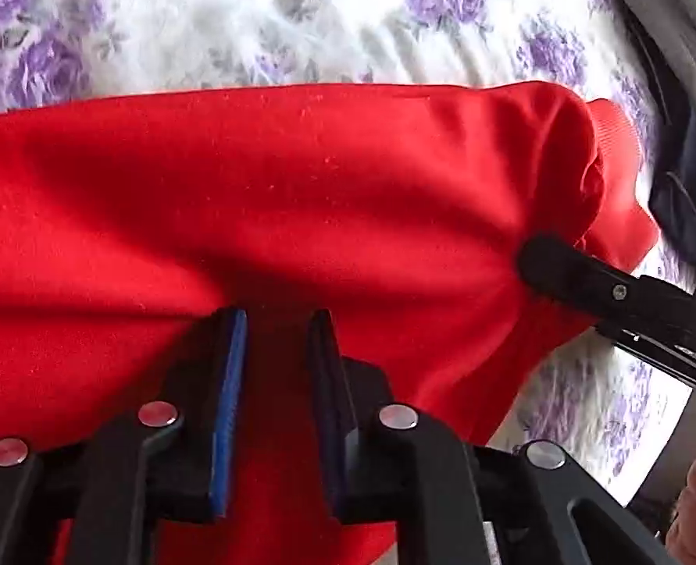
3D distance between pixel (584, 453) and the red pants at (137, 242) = 0.21 metres
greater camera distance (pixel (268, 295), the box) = not in the image
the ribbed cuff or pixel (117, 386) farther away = the ribbed cuff
